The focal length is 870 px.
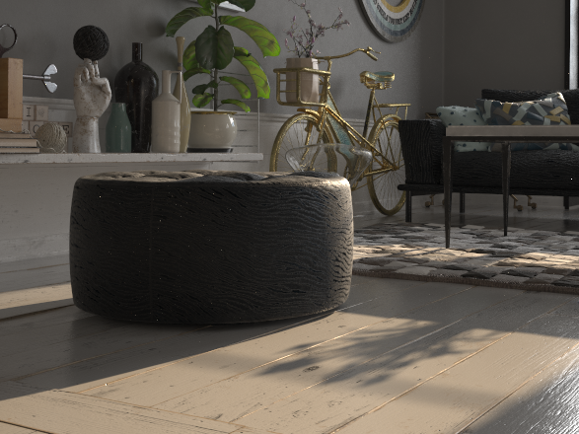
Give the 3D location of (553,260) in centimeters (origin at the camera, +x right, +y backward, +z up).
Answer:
(95, -309, -16)

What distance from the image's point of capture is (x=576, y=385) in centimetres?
154

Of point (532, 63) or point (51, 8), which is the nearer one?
point (51, 8)

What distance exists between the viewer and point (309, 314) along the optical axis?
2.10 meters

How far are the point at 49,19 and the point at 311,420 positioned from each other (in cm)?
244

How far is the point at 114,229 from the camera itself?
204 centimetres

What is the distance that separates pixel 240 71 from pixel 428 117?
216 cm

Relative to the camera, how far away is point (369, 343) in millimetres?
1872

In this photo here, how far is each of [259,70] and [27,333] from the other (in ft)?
7.00

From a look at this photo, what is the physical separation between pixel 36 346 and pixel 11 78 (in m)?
1.31

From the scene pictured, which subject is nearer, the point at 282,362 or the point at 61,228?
the point at 282,362

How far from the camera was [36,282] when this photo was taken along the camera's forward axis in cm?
273

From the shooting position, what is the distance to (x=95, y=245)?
6.82 ft

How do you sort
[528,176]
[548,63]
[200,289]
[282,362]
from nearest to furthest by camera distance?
1. [282,362]
2. [200,289]
3. [528,176]
4. [548,63]

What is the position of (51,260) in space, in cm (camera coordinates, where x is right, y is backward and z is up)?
(-85, -324, -15)

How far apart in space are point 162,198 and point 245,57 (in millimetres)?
2007

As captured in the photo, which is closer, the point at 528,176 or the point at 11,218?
the point at 11,218

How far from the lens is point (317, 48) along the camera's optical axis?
497cm

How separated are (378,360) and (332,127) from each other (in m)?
3.13

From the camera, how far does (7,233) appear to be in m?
3.25

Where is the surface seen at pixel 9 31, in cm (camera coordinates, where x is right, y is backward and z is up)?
(-101, -319, 68)

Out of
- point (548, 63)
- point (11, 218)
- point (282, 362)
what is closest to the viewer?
point (282, 362)

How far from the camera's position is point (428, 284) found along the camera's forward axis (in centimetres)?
267
